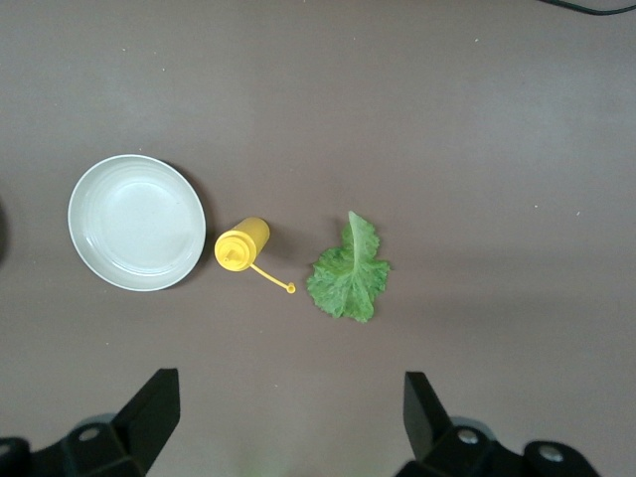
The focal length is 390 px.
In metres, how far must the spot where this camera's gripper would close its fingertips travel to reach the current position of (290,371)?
0.48

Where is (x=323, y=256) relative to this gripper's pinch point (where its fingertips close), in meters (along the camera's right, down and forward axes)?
(0.015, -0.035, 0.413)

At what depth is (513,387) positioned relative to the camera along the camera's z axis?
62.1cm

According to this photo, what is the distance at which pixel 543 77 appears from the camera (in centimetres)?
52.9

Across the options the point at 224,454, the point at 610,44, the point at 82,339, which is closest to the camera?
the point at 610,44

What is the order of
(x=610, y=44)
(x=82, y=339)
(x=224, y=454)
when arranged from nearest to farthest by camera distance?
(x=610, y=44) < (x=82, y=339) < (x=224, y=454)

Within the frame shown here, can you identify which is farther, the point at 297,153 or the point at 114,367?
the point at 114,367

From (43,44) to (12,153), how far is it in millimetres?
161

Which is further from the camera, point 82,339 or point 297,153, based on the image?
point 82,339

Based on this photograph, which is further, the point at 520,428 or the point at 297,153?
the point at 520,428

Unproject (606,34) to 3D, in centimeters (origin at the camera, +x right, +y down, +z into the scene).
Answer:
(38.9, -28.0, 51.9)

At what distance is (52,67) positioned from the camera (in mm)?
531

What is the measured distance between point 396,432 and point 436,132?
48.5cm

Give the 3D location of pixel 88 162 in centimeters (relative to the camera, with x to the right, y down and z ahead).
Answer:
(-33.8, -11.3, 55.6)

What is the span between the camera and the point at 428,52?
52.3 centimetres

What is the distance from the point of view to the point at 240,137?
0.55 meters

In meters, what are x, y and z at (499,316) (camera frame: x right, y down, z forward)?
(0.280, 0.119, 0.598)

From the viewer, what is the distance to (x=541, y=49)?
0.52 metres

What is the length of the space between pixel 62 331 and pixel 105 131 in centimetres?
32.5

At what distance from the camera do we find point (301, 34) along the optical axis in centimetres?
52.0

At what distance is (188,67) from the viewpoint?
1.738ft

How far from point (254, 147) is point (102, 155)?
0.730 feet

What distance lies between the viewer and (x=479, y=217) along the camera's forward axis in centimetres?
56.7

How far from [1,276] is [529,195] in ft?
2.66

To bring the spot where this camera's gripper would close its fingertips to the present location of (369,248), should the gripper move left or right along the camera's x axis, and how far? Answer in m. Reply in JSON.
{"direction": "right", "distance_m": 0.081}

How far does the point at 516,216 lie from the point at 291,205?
333mm

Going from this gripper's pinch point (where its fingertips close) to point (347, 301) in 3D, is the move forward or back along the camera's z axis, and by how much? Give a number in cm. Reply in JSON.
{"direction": "forward", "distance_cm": 41.8}
